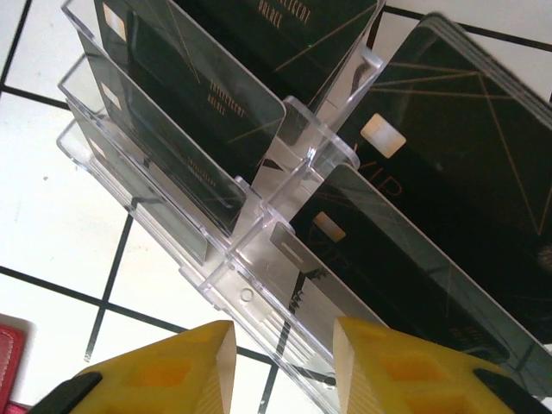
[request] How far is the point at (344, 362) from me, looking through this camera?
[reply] The distance between the lens and the point at (344, 362) is 7.8 centimeters.
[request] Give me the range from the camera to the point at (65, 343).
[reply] Seen from the camera, the point at (65, 343) lies at a depth of 18.7 centimeters.
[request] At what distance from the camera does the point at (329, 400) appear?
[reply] Along the camera's viewing axis, the point at (329, 400) is 17.6 centimeters out.
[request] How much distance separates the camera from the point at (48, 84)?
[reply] Along the camera's viewing axis, the point at (48, 84) is 19.6 centimeters out.
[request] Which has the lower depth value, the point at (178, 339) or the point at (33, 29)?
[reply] When the point at (178, 339) and the point at (33, 29) are compared by distance to the camera, the closer is the point at (178, 339).
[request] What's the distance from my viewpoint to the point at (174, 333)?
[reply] Seen from the camera, the point at (174, 333) lies at a depth of 18.4 centimeters.
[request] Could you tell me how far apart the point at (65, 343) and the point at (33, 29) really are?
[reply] The distance from the point at (65, 343) to the point at (33, 29) is 18.2 centimeters.
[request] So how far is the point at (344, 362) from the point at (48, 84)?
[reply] A straight line from the point at (344, 362) to the point at (48, 84) would be 21.8 centimeters long.
